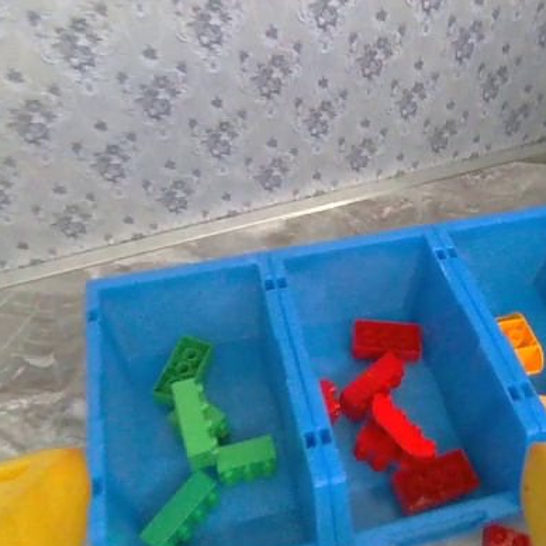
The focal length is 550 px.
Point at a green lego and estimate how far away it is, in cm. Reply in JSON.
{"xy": [173, 522], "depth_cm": 40.8}
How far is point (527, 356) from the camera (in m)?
0.50
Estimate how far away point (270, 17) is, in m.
0.51
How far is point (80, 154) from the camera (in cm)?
54.5
